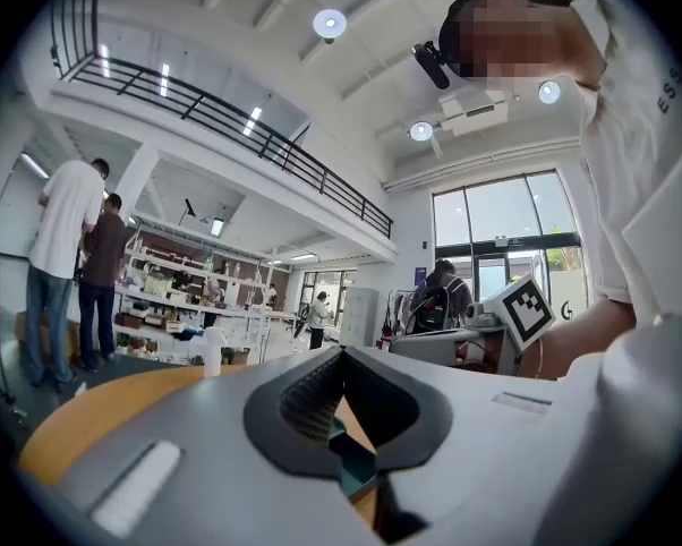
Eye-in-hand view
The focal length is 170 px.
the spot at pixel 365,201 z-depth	410 cm
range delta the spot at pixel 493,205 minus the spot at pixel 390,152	-145 cm
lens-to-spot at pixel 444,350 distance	16 cm
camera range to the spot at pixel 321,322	386 cm
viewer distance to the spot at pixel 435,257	412 cm
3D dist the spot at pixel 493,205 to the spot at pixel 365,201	332 cm
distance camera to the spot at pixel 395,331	383 cm
